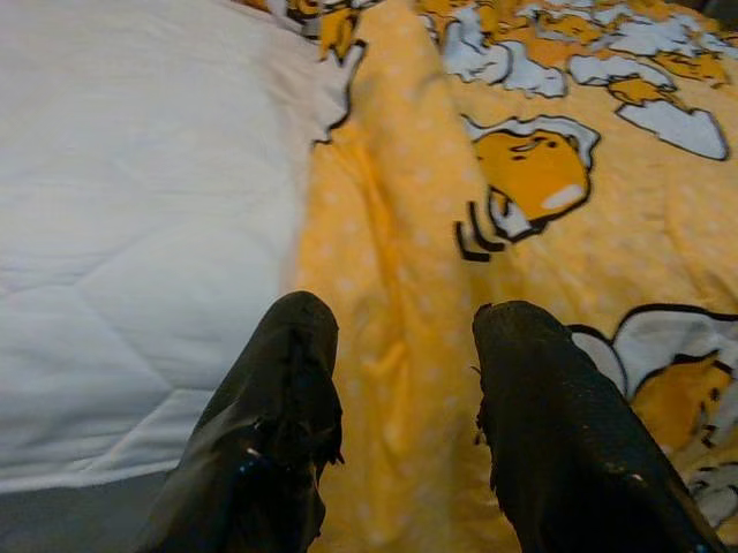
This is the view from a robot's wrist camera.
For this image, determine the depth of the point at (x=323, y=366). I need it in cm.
~8.1cm
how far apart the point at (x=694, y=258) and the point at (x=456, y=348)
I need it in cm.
~24.0cm
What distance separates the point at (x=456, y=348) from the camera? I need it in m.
~0.317m
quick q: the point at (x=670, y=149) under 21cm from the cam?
No
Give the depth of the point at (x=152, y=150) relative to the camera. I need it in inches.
~15.5in
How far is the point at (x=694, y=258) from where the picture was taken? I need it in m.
~0.396m
